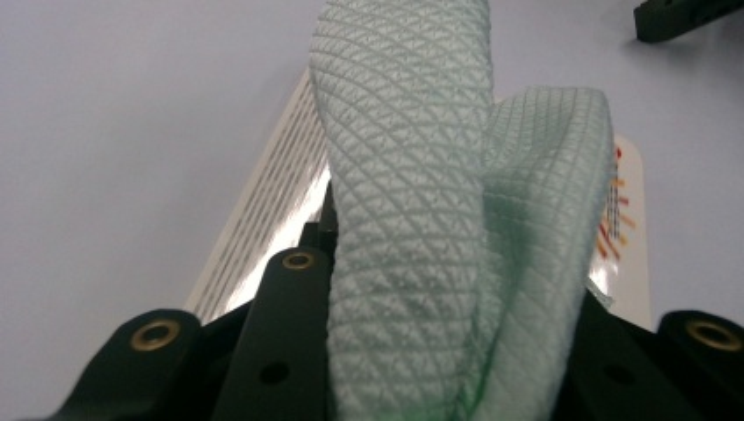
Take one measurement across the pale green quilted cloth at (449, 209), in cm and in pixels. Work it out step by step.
Actual size ~ 4.6 cm
Opposite edges: (337, 209), (600, 209)
Apparent size = 600 - 337 = 263 px
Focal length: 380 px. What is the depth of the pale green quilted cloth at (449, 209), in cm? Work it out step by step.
Depth = focal length * actual size / apparent size = 380 * 4.6 / 263 = 6.6 cm
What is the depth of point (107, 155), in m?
0.128
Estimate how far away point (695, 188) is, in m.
0.148
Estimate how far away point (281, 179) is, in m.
0.122
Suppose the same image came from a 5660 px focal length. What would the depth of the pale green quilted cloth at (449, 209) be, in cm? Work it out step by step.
Depth = focal length * actual size / apparent size = 5660 * 4.6 / 263 = 99.0 cm
